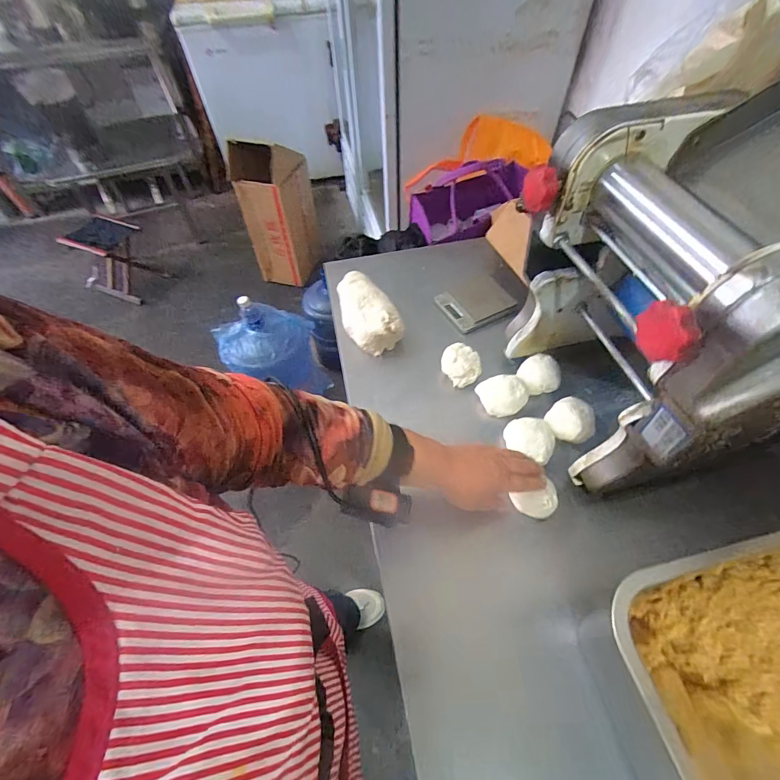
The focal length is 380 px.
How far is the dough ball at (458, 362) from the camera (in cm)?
61.6
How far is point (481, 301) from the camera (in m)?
0.72
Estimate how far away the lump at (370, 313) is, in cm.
69.6
